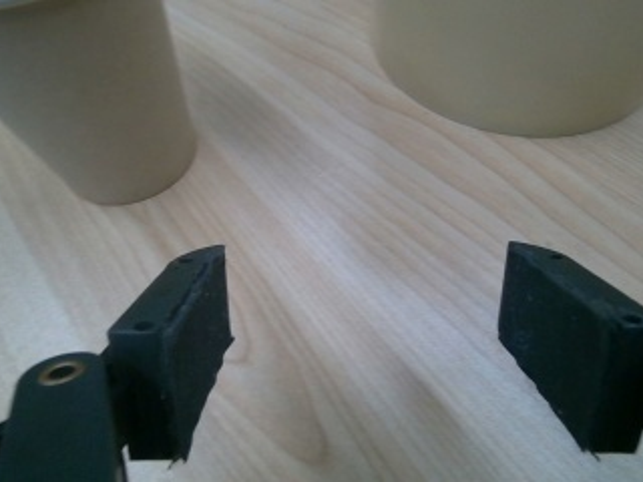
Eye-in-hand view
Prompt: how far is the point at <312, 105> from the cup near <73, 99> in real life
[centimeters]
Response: 9.7 centimeters

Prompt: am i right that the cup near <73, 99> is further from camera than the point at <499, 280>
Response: No

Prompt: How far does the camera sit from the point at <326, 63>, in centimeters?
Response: 20.7 centimeters

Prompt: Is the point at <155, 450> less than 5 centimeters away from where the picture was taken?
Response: No

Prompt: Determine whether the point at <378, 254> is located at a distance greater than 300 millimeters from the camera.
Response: No

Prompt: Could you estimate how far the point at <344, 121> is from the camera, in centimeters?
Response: 18.5 centimeters

